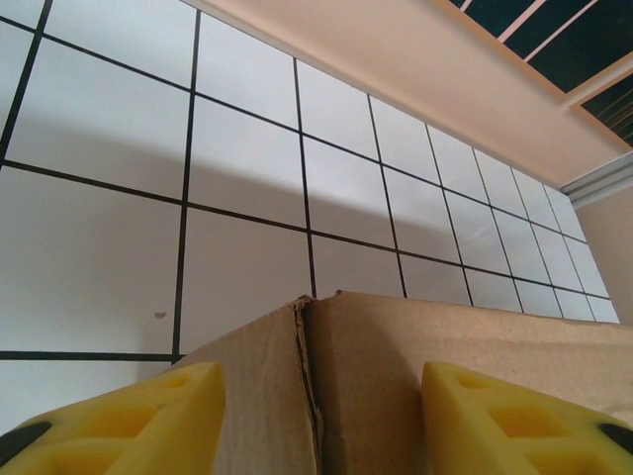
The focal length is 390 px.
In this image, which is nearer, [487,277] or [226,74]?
[226,74]

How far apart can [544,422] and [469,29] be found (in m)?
0.469

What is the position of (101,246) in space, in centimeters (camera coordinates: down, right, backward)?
(0.4, -12.0, -22.0)

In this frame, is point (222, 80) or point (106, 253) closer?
point (106, 253)

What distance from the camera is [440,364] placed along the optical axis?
0.288ft

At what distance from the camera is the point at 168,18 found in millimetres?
319

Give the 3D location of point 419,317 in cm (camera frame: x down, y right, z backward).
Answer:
(2.2, 3.0, -11.2)

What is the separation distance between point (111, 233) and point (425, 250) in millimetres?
286

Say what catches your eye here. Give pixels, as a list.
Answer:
- paper box (514, 341)

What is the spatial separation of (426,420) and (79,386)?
0.175 metres

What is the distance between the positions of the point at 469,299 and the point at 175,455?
388mm

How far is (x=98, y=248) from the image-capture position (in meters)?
0.218

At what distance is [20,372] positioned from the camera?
0.584 ft

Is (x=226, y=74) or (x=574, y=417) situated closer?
(x=574, y=417)

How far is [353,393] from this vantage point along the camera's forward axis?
8.6 cm

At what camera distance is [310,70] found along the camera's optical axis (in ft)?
1.325

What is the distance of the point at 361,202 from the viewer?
367 millimetres

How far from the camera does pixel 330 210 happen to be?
13.35 inches
